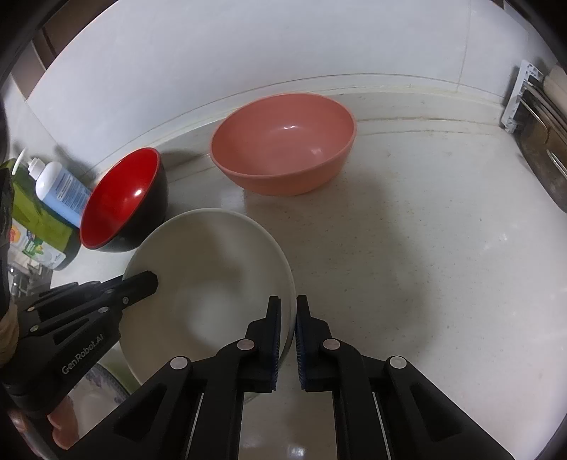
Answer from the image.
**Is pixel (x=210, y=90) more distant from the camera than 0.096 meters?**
Yes

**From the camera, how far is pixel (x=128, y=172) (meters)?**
About 0.194 meters

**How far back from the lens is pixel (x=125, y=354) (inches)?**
About 4.0 inches

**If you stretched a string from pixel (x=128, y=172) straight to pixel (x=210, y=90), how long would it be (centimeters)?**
About 13.1 centimeters

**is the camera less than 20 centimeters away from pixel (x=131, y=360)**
Yes

